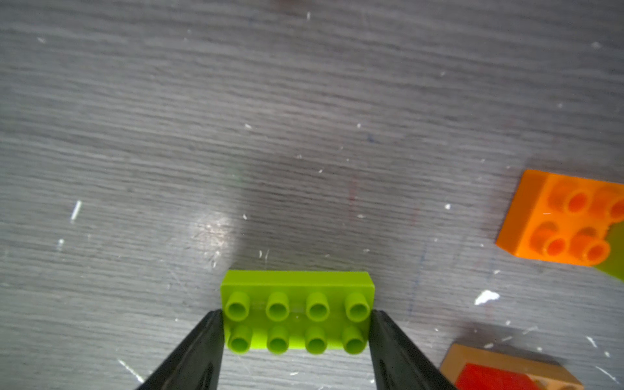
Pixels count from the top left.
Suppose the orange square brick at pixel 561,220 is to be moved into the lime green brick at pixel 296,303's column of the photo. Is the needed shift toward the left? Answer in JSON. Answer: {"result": "yes"}
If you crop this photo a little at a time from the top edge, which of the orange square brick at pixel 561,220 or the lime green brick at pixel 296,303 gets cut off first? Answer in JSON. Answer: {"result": "the orange square brick"}
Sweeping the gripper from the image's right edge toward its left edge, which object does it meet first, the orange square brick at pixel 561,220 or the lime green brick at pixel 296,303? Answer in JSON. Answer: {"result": "the orange square brick"}
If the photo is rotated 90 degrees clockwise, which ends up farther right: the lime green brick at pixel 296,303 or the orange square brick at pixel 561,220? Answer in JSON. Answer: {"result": "the orange square brick"}
